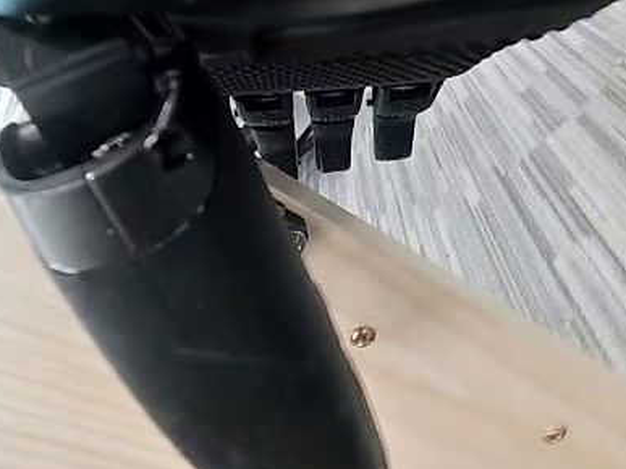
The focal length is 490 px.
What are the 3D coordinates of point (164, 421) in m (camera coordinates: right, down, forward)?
(-0.021, 0.026, 0.068)

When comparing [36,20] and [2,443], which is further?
[2,443]

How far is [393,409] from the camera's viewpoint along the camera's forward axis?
139mm

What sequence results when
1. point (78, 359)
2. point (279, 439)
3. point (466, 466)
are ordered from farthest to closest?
point (466, 466)
point (78, 359)
point (279, 439)

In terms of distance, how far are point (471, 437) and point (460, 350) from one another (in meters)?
0.029

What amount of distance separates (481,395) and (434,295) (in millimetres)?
32

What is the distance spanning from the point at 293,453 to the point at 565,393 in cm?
10.7

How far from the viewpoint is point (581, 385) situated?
149 mm

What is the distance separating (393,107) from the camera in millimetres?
120

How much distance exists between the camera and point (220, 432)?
67 millimetres

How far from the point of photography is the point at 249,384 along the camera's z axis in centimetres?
6.6

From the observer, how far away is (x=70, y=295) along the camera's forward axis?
0.058 m

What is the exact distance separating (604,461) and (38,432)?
6.64 inches

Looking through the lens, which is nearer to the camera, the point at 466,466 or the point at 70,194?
the point at 70,194

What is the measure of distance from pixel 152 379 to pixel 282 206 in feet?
0.220

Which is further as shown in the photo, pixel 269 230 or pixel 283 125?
pixel 283 125

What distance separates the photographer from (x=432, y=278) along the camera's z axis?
13.6cm

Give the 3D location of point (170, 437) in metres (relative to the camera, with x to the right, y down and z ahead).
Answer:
(-0.021, 0.030, 0.070)

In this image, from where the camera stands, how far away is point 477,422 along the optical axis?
14.4 centimetres

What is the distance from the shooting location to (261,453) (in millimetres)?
70

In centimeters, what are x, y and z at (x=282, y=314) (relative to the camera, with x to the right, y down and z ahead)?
(-0.4, 1.1, 6.6)

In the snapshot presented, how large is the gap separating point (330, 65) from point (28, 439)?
12.3 centimetres

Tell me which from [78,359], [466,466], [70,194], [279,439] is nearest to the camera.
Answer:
[70,194]
